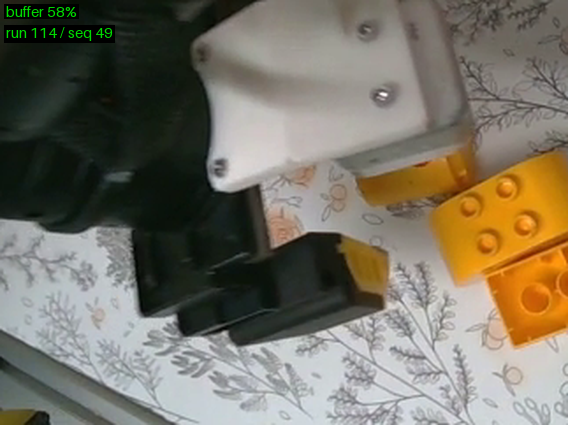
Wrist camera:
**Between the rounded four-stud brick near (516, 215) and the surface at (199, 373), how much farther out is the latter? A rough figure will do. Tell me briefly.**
The surface at (199, 373) sits 117 mm further back.

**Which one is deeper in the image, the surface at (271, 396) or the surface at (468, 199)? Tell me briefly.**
The surface at (271, 396) lies farther out.

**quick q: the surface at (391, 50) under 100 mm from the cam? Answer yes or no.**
No.

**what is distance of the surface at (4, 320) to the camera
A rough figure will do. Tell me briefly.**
Around 463 mm.

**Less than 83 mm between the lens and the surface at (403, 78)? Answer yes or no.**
No.

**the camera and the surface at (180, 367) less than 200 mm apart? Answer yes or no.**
No.

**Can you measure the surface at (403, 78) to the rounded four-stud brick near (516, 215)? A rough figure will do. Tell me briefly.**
About 107 mm, straight-line.

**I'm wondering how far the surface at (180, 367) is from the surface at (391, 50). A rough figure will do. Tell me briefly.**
My estimate is 256 mm.

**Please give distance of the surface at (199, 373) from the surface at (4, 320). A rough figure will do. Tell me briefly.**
I'd say 163 mm.

